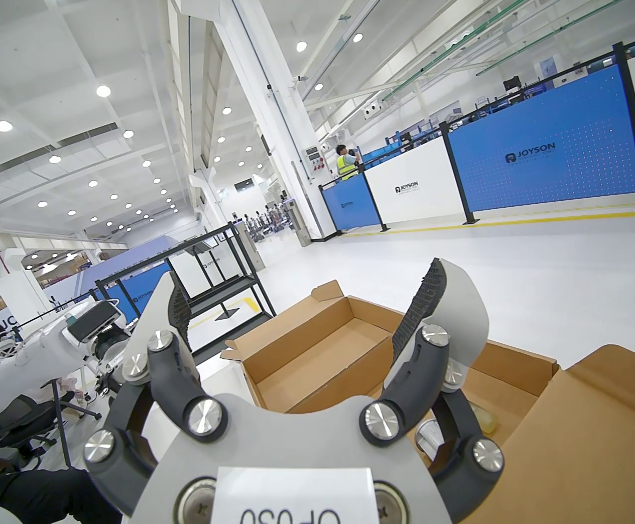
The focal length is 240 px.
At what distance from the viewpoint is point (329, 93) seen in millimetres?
5720

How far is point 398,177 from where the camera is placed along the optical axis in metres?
3.440

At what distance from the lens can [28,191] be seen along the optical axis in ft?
13.028

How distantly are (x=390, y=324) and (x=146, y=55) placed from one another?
193.95 inches

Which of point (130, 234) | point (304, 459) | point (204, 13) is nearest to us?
point (304, 459)

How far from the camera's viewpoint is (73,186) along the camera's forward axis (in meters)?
4.612

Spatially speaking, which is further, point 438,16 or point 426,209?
point 438,16

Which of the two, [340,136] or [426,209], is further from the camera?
[340,136]

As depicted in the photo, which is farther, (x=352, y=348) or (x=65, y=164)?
(x=65, y=164)

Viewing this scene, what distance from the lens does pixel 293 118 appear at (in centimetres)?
384.5

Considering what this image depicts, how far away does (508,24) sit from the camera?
3534 millimetres

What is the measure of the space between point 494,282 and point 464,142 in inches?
67.61

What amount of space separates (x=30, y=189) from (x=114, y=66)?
303.3cm

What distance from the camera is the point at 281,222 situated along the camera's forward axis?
5.648 m

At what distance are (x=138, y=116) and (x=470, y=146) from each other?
17.708 feet

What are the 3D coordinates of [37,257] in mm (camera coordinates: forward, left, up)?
(4636, 5999, 80)

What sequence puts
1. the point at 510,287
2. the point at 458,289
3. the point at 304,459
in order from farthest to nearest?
the point at 510,287 → the point at 458,289 → the point at 304,459

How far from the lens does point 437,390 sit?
2.74 inches

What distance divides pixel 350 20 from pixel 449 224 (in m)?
4.102

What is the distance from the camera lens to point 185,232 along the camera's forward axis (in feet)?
18.649

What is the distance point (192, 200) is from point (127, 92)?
108.76 inches

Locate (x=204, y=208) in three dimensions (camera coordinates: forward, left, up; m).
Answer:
(5.961, 2.922, 1.322)

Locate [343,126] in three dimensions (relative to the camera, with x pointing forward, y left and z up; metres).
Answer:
(5.975, -0.586, 3.364)
